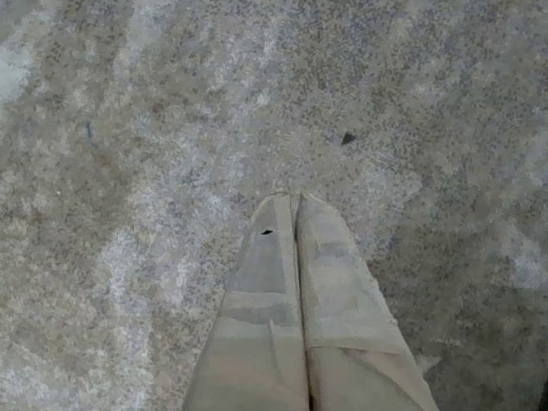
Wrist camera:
How much distance separates the camera from the spot at pixel (133, 308)?
A) 20.6 inches B) 11.5 inches
A
Tell me the distance between the camera and the spot at pixel (185, 225).
A) 20.4 inches B) 10.3 inches
A
the depth at the spot at pixel (215, 90)?
A) 11.0 inches B) 36.7 inches C) 20.1 inches
C
The spot at pixel (170, 33) — depth?
A) 10.0 inches B) 19.9 inches
B
For this image, determine the depth of the spot at pixel (174, 378).
A) 94.2 inches B) 44.4 inches C) 20.9 inches D) 9.8 inches
C
So is the spot at pixel (10, 162) further from the camera than 10 inches, would you say?
A) No B) Yes
B
